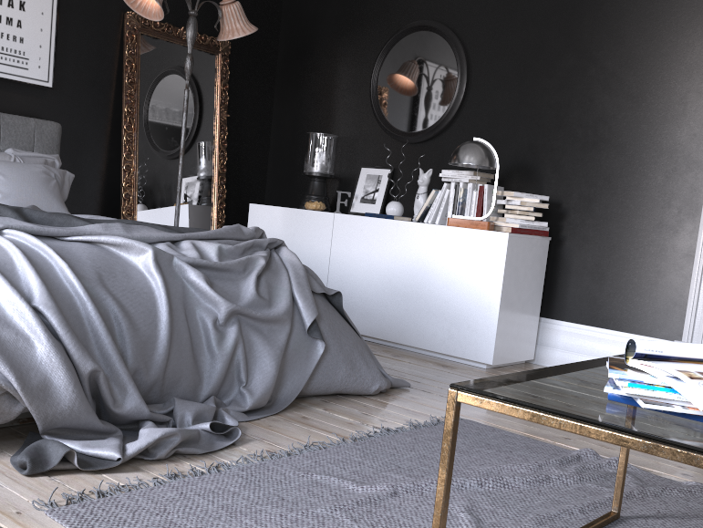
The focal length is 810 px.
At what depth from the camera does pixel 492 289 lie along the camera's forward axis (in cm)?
508

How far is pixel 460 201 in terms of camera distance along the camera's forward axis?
5574 mm

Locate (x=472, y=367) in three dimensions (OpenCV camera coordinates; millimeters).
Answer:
(780, 669, 5148)

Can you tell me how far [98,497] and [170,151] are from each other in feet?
14.5

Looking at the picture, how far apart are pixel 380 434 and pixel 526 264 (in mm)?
2254

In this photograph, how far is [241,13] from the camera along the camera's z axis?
6.01 metres

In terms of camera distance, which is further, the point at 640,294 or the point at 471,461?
the point at 640,294

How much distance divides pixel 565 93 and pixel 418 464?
3375mm

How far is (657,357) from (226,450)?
172 cm

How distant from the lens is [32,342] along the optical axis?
2765mm

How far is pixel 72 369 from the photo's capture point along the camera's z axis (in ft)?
9.12

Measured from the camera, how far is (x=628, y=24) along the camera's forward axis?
5.22 m

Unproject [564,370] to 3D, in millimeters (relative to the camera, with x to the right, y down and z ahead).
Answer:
(554, 276, 2067)

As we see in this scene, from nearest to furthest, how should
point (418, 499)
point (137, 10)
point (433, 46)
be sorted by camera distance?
point (418, 499), point (137, 10), point (433, 46)

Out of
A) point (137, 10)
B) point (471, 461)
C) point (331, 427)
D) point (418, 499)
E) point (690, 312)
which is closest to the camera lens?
point (418, 499)

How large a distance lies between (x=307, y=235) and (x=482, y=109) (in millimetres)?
1588

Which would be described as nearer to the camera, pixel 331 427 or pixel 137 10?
pixel 331 427

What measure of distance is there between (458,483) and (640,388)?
1.27m

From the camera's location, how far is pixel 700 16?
4.92 m

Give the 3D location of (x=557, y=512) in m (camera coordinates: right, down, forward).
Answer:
(0.67, 0.81, 2.57)

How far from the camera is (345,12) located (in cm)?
682

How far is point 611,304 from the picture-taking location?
17.2 feet

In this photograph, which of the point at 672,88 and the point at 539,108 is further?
the point at 539,108
